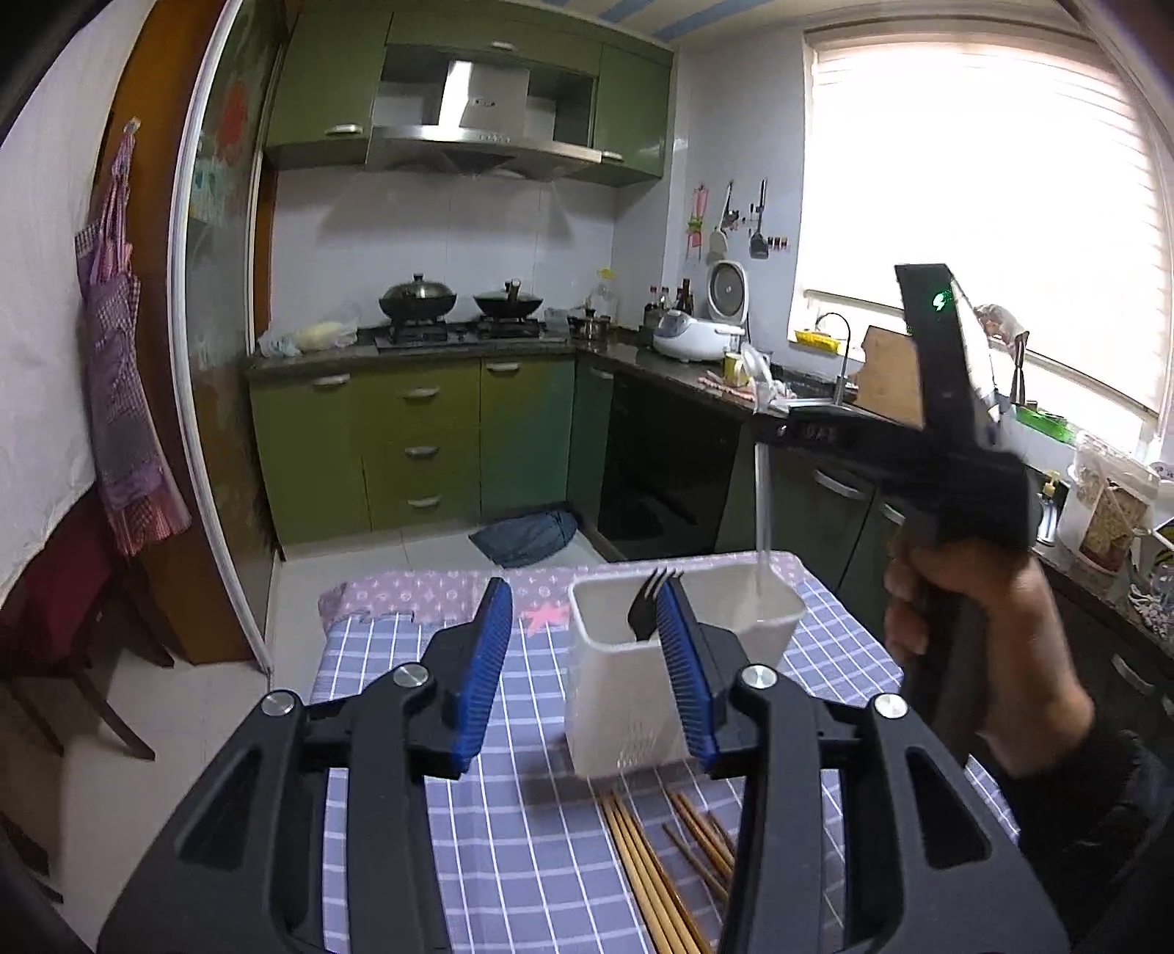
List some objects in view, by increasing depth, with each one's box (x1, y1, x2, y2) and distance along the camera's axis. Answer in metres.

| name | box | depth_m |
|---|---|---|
| wooden chopstick | [669, 793, 732, 885] | 0.236 |
| white plastic basket | [565, 562, 806, 779] | 0.250 |
| black fork | [627, 569, 683, 641] | 0.284 |
| silver range hood | [366, 60, 603, 181] | 1.389 |
| white rice cooker | [652, 260, 748, 362] | 1.534 |
| black wok | [379, 273, 456, 327] | 1.554 |
| gas stove | [360, 316, 565, 351] | 1.680 |
| black wok | [474, 281, 543, 321] | 1.727 |

